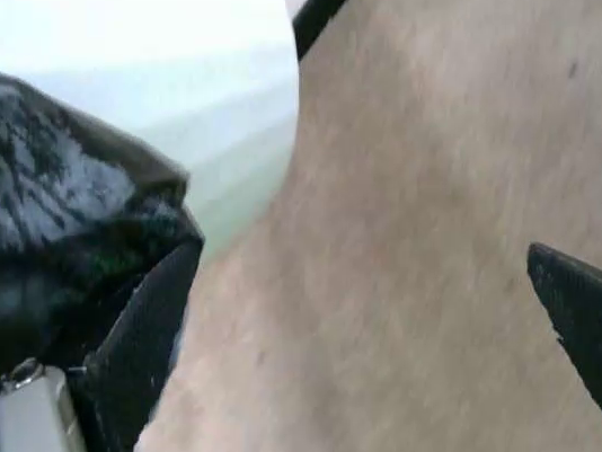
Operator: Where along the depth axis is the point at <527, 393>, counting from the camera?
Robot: Estimated at 36.5 centimetres.
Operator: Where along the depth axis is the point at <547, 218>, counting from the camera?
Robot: Estimated at 38.2 centimetres.
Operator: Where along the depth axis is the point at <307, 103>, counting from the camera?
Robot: Estimated at 63.2 centimetres.
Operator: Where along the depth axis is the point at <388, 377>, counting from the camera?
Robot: Estimated at 46.1 centimetres.
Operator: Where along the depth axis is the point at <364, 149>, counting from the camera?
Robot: Estimated at 54.5 centimetres.
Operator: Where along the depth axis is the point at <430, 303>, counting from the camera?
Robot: Estimated at 44.5 centimetres.
